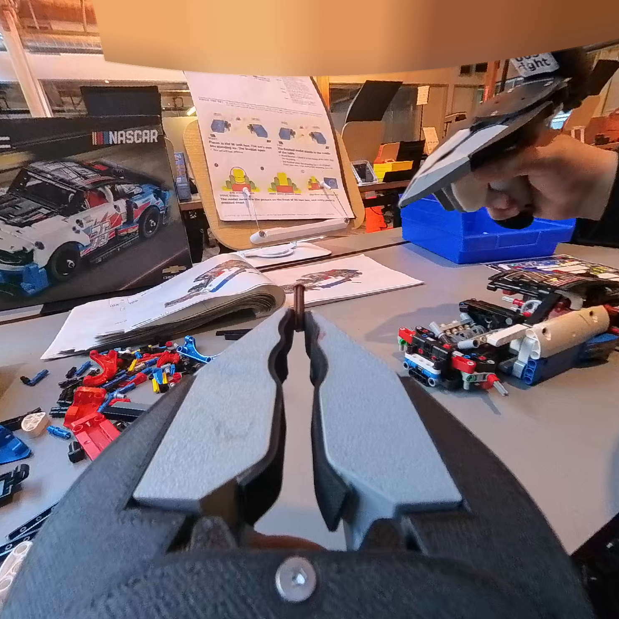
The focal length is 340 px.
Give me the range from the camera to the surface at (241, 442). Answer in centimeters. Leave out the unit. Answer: 7.2
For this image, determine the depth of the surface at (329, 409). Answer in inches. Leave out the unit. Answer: 3.2
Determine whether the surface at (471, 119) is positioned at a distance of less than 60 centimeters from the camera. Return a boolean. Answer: True
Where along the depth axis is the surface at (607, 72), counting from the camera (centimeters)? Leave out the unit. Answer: 289.8
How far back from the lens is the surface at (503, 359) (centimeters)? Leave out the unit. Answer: 30.3
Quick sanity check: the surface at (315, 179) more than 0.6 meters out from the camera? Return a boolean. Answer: True
